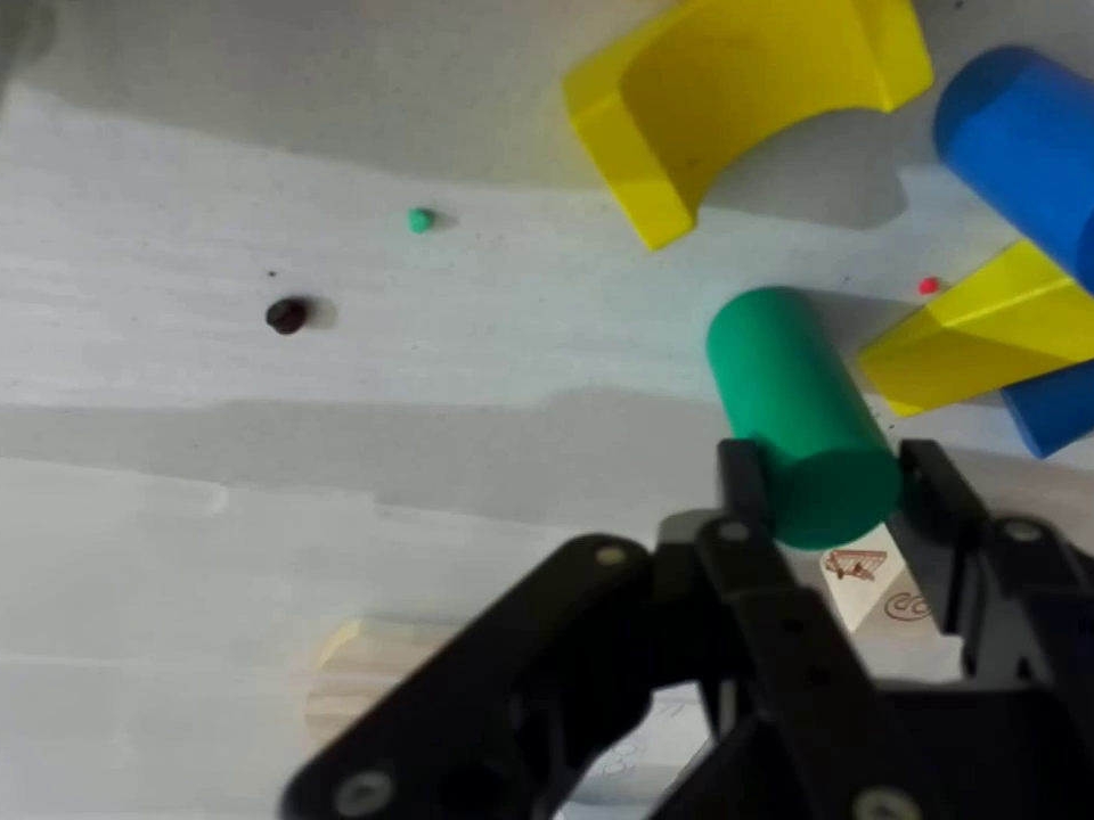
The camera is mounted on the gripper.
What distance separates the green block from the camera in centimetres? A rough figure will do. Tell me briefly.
Depth: 17 cm.
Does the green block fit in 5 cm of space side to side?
Yes.
